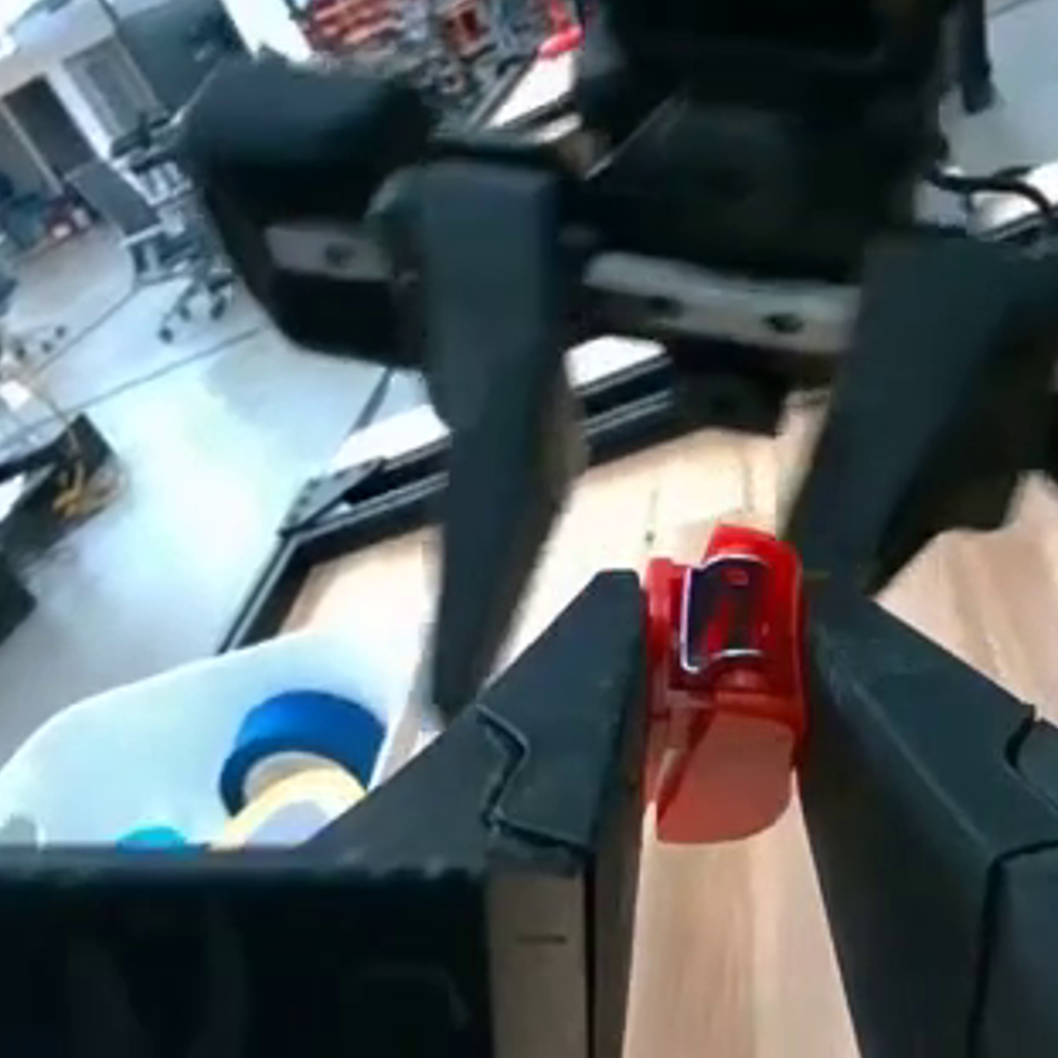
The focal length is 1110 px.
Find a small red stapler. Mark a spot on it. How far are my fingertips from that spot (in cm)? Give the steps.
Where the fingertips would meet: at (722, 648), depth: about 11.0 cm
Small red stapler: at (716, 726), depth: about 9.3 cm
Ahead = object depth - fingertip depth = 9.3 - 11.0 = -1.7 cm
Right of the fingertips: about -0.2 cm
Down from the fingertips: about 0.4 cm
Straight-line distance = sqrt(ahead^2 + right^2 + down^2) = sqrt((-1.7)^2 + (-0.2)^2 + 0.4^2) = 1.8 cm
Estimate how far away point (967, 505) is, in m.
0.172
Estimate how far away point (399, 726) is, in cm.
35.4
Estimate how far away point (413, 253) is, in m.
0.166
